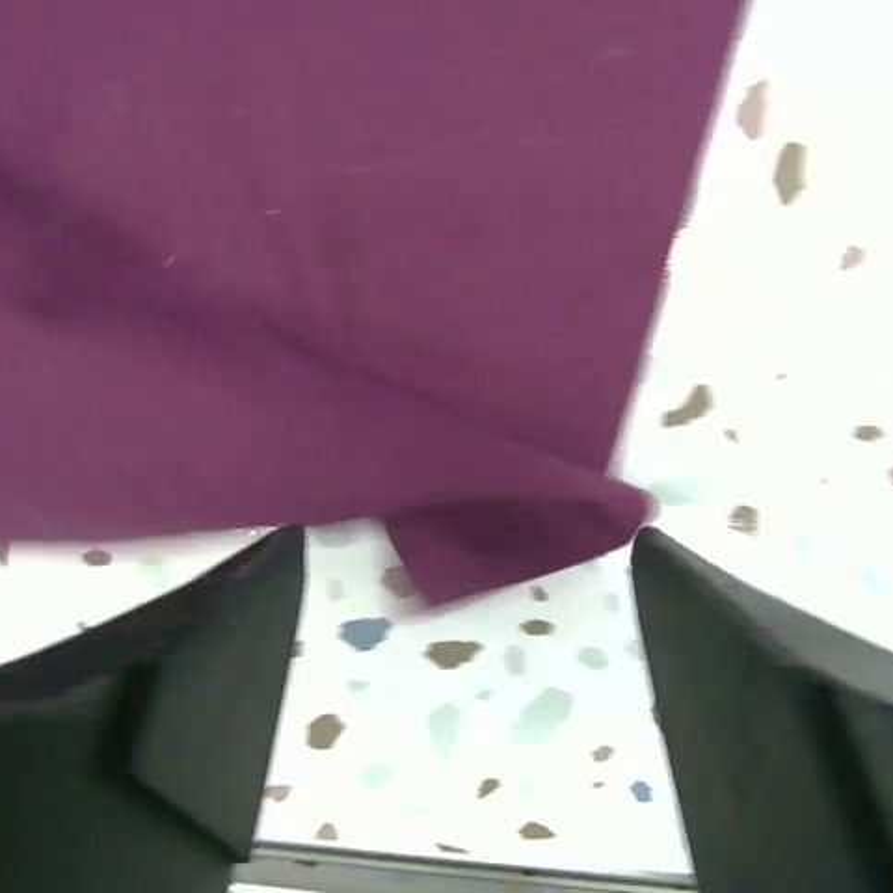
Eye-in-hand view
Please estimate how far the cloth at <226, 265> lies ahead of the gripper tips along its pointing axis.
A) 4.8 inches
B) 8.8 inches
A)
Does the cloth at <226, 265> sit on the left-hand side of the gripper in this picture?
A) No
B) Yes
B)
